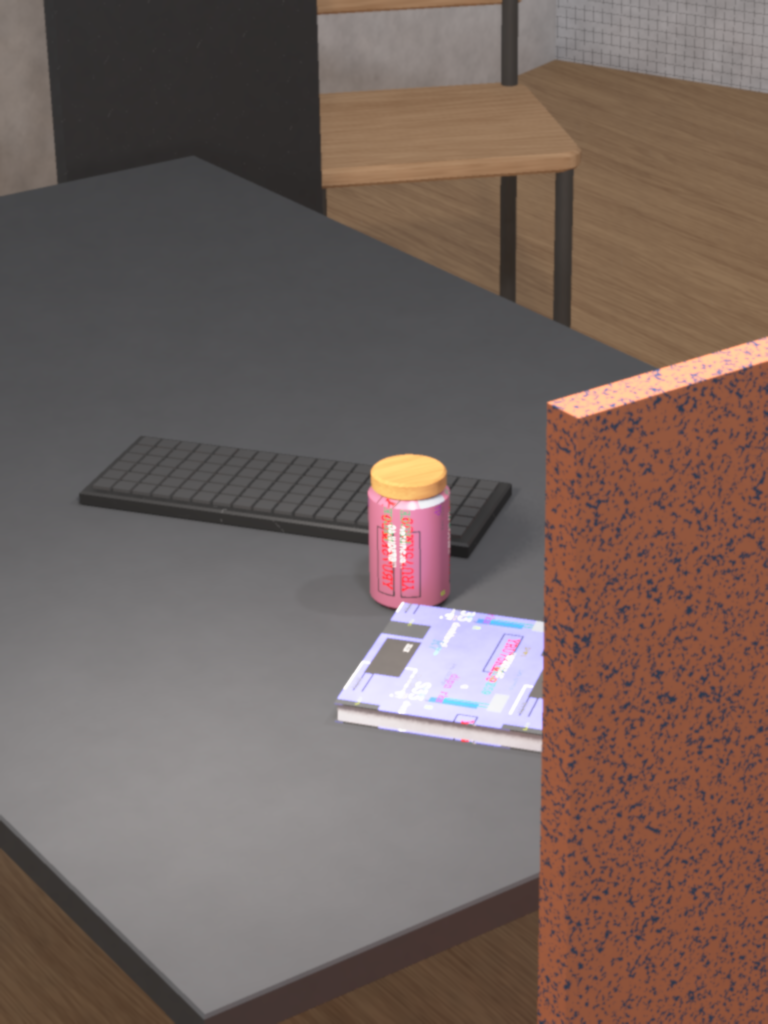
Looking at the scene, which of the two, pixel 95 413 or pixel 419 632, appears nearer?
pixel 419 632

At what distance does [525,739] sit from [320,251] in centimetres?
110.2

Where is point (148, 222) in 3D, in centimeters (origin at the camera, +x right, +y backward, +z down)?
(-27.7, -279.4, -34.1)

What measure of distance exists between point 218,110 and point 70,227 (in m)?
0.63

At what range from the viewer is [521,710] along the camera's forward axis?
5.668 feet

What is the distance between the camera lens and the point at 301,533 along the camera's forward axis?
6.653 ft

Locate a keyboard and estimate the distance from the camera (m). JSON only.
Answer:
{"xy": [271, 492], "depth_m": 2.070}

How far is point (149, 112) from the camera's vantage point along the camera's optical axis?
3.29 metres

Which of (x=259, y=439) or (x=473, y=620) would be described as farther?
(x=259, y=439)

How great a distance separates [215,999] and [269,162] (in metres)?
2.14

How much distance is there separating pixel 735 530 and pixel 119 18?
92.25 inches

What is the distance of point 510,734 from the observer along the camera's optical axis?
1707 mm

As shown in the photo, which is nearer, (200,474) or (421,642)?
(421,642)

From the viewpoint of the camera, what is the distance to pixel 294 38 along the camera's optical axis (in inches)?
133.06

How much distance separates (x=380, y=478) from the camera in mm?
1862

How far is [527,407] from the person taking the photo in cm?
227.6

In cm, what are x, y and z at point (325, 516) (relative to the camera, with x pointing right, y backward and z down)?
(-5.0, -202.5, 0.4)

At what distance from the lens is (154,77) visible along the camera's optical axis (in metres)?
3.27
